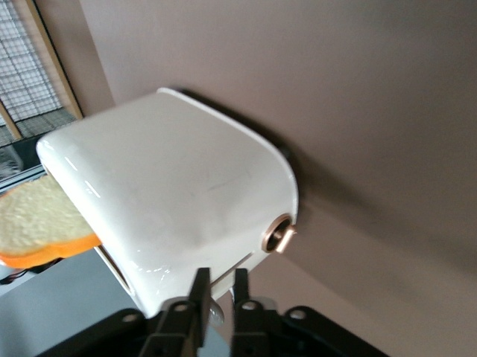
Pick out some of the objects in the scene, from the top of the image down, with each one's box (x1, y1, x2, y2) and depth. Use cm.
1. white toaster: [37, 89, 298, 318], 20.4 cm
2. bread slice: [0, 175, 101, 268], 21.5 cm

